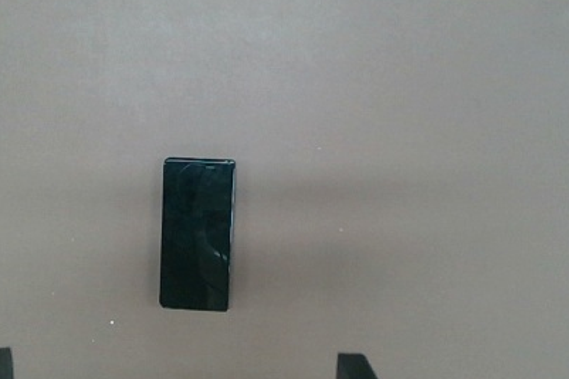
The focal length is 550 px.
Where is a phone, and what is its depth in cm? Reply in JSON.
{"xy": [199, 185], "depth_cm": 55.2}
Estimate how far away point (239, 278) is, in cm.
57.4
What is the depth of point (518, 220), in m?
0.559
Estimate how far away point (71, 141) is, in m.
0.559
